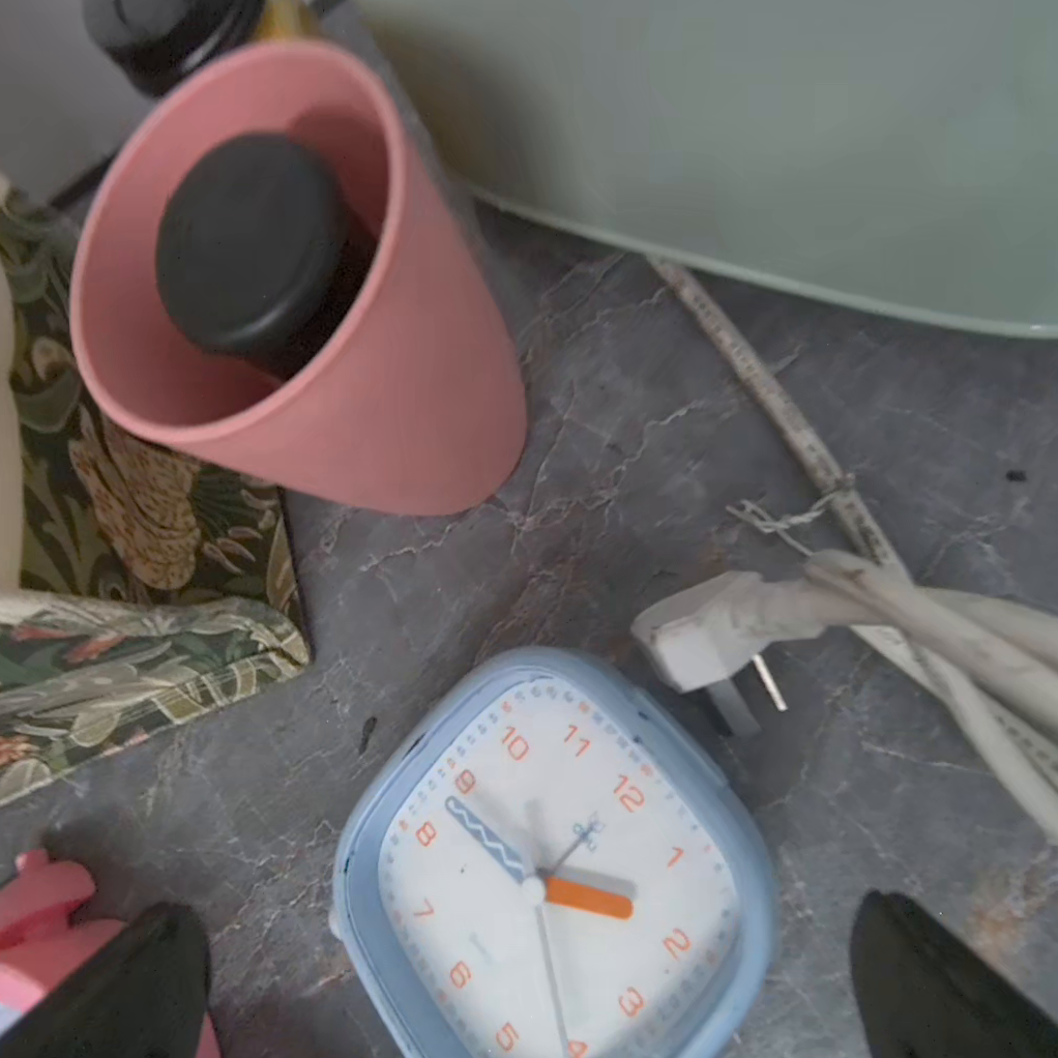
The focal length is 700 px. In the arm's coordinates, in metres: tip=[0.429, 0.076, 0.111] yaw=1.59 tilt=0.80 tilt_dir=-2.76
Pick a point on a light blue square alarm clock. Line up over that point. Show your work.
Light blue square alarm clock: pixel (556, 908)
Spot straight below the gripper: (642, 857)
Error right in the picture: about -0.021 m
Error up in the picture: about -0.012 m
Picture right, in the arm's axes = (cos(yaw), sin(yaw)) = (cos(1.59), sin(1.59)) = (-0.019, 1.000)
Picture up, in the arm's axes = (-sin(yaw), cos(yaw)) = (-1.000, -0.019)
Move = error right * picture right + error up * picture up = -0.021 * (-0.019, 1.000) + (-0.012) * (-1.000, -0.019) = (0.012, -0.021) m
Goal = tip + move = (0.429, 0.076) + (0.012, -0.021) = (0.441, 0.055) m
Length of the move = sqrt(0.012^2 + (-0.021)^2) = 0.024 m
Lined up before moving (within 0.02 m)? 0.024 >= 0.02, so no
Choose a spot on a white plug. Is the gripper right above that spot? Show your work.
White plug: pixel (696, 639)
Spot straight below the gripper: (642, 857)
Error right in the picture: about 0.016 m
Error up in the picture: about 0.046 m
Picture right, in the arm's axes = (cos(yaw), sin(yaw)) = (cos(1.59), sin(1.59)) = (-0.019, 1.000)
Picture up, in the arm's axes = (-sin(yaw), cos(yaw)) = (-1.000, -0.019)
Move = error right * picture right + error up * picture up = 0.016 * (-0.019, 1.000) + 0.046 * (-1.000, -0.019) = (-0.046, 0.015) m
Goal = tip + move = (0.429, 0.076) + (-0.046, 0.015) = (0.383, 0.091) m
Length of the move = sqrt((-0.046)^2 + 0.015^2) = 0.048 m
Lined up (within 0.02 m)? 0.048 >= 0.02, so no
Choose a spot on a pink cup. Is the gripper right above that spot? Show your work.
Pink cup: pixel (416, 403)
Spot straight below the gripper: (642, 857)
Error right in the picture: about -0.033 m
Error up in the picture: about 0.088 m
Picture right, in the arm's axes = (cos(yaw), sin(yaw)) = (cos(1.59), sin(1.59)) = (-0.019, 1.000)
Picture up, in the arm's axes = (-sin(yaw), cos(yaw)) = (-1.000, -0.019)
Move = error right * picture right + error up * picture up = -0.033 * (-0.019, 1.000) + 0.088 * (-1.000, -0.019) = (-0.087, -0.035) m
Goal = tip + move = (0.429, 0.076) + (-0.087, -0.035) = (0.342, 0.041) m
Length of the move = sqrt((-0.087)^2 + (-0.035)^2) = 0.094 m
Lined up (within 0.02 m)? 0.094 >= 0.02, so no
